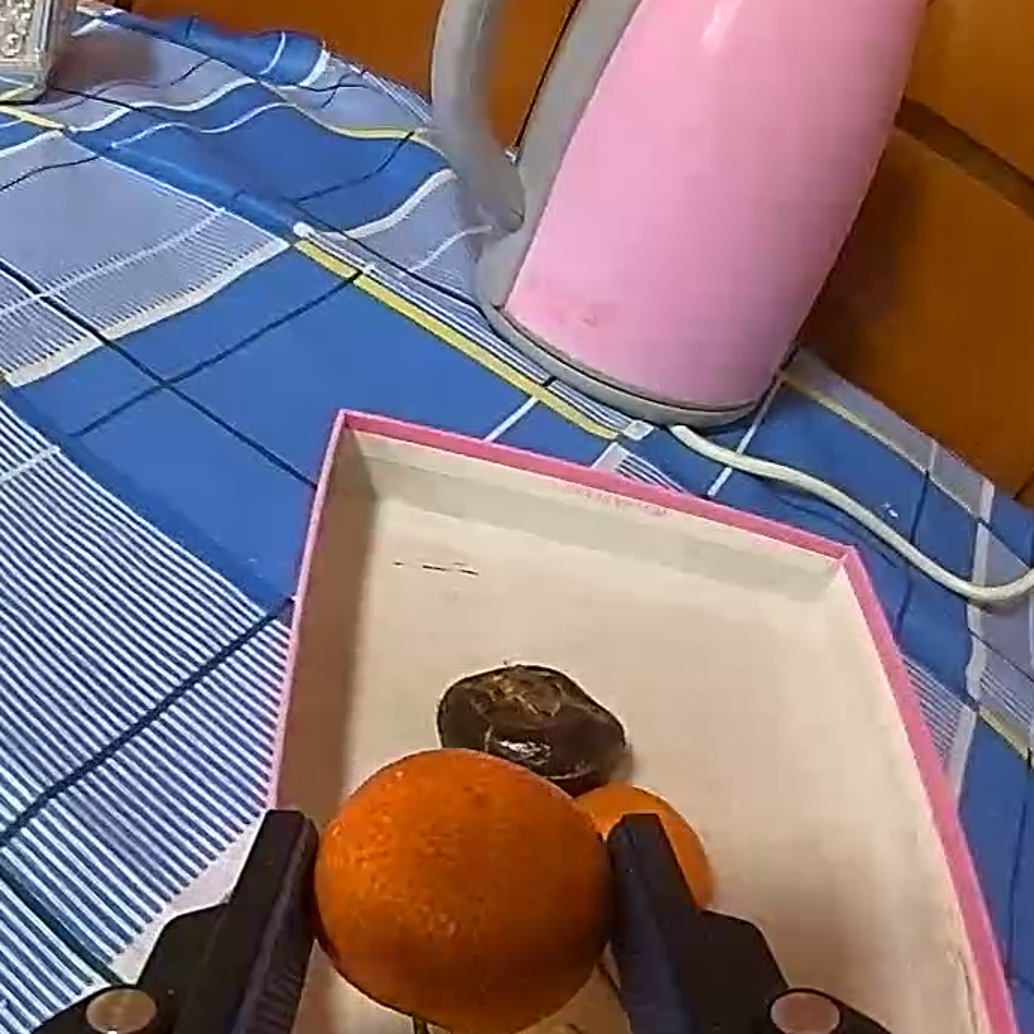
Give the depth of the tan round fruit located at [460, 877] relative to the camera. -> 0.100 m
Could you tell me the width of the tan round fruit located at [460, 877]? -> 0.036 m
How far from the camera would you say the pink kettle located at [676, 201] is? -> 0.307 m
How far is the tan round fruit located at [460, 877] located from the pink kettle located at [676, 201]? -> 0.281 m
